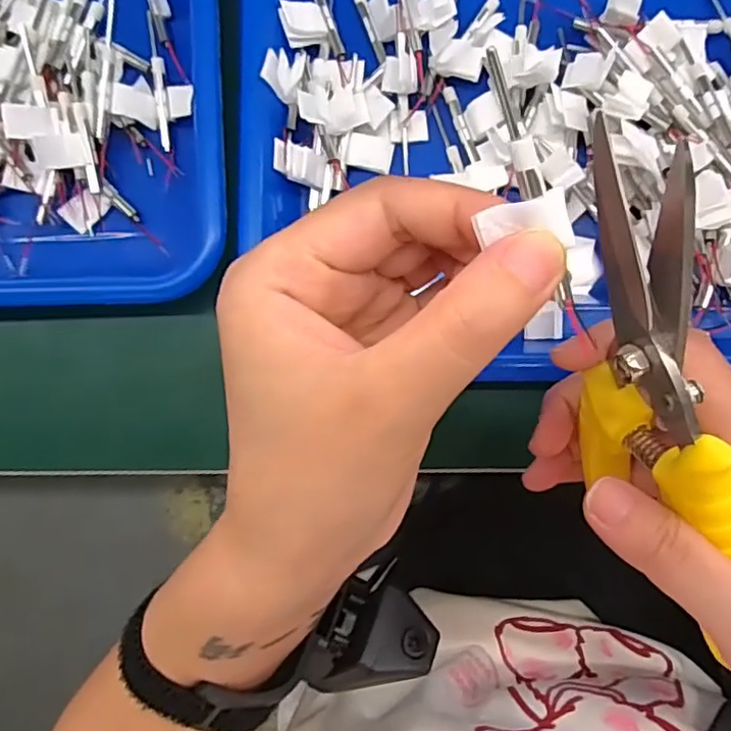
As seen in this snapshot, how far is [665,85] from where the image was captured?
0.24m

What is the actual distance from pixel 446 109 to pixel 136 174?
0.14 meters

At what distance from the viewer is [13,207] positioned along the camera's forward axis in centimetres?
31.4

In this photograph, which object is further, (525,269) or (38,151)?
(38,151)

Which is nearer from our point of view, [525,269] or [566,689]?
[525,269]

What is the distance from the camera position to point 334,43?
0.943ft

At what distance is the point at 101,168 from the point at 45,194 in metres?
0.03

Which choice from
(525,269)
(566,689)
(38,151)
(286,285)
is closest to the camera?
(525,269)

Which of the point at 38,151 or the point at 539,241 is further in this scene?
the point at 38,151

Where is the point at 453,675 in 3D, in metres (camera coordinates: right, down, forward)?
(0.044, 0.147, 0.290)

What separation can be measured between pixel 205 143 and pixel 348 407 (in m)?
0.18

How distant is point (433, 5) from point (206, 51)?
0.10 metres

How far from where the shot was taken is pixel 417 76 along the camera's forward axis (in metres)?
0.28

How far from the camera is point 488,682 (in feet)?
1.00

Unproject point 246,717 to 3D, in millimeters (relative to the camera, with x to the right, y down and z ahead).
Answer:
(-38, 121, 220)

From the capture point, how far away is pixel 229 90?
0.28m

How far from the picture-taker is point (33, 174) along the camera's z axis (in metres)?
0.31

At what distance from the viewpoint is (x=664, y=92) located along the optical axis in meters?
0.25

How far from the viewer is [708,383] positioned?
0.17m

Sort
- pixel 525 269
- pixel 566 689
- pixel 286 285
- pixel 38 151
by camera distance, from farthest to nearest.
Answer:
pixel 38 151 → pixel 566 689 → pixel 286 285 → pixel 525 269

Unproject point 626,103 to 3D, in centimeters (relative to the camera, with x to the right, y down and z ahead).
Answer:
(11.0, -10.9, 24.6)

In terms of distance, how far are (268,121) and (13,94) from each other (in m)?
0.11

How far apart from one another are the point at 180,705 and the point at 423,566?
20.0cm
